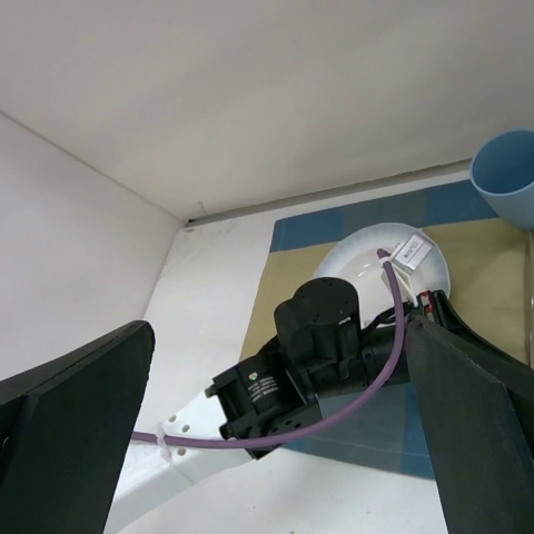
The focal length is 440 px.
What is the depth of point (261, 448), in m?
0.379
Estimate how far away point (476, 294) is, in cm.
49.8
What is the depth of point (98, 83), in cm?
66.3
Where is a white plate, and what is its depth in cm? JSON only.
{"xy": [352, 260], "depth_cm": 60.9}
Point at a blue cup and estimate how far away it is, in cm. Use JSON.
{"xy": [515, 167], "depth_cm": 47.0}
